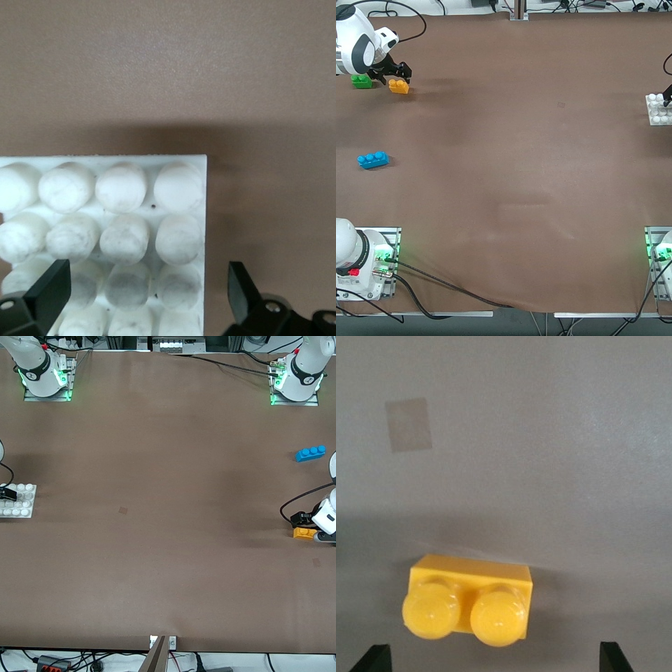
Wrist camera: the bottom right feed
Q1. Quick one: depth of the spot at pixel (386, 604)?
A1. about 212 millimeters

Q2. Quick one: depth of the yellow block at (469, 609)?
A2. about 177 millimeters

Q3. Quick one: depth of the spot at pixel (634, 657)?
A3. about 214 millimeters

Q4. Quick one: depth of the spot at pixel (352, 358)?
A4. about 207 millimeters

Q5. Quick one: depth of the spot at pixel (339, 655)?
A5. about 211 millimeters

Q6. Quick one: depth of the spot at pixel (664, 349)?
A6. about 209 millimeters

